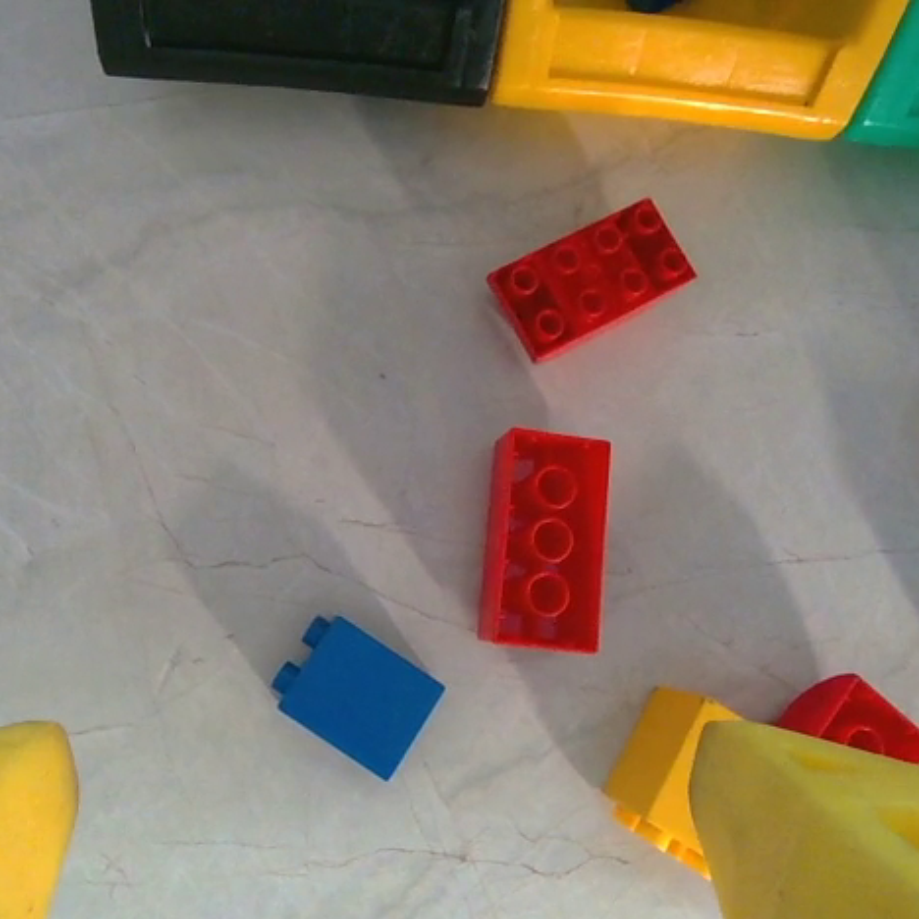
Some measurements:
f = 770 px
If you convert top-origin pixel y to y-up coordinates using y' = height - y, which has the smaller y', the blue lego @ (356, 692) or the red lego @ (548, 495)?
the blue lego
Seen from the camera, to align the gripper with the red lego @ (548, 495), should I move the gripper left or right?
right
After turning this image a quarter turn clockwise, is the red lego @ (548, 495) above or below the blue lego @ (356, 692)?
below
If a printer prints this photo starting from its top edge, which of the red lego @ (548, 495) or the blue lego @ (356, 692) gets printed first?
the red lego
